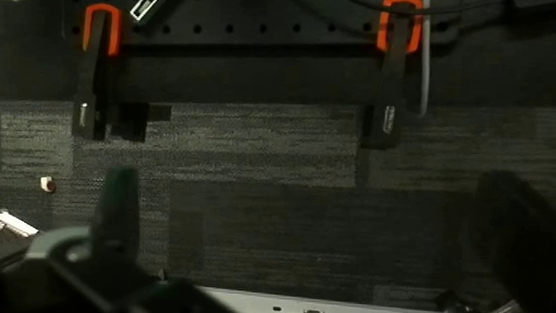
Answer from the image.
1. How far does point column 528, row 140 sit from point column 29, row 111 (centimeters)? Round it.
The Euclidean distance from point column 29, row 111 to point column 528, row 140 measures 125 cm.
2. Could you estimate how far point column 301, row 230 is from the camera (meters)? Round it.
Looking through the camera, point column 301, row 230 is about 1.52 m away.
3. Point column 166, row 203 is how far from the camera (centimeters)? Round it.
Point column 166, row 203 has a depth from the camera of 158 cm.
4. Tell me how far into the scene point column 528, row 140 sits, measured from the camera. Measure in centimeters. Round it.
In camera coordinates, point column 528, row 140 has a depth of 144 cm.
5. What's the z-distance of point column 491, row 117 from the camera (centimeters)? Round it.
Seen from the camera, point column 491, row 117 lies at a depth of 145 cm.
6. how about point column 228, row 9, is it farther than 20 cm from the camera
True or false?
true
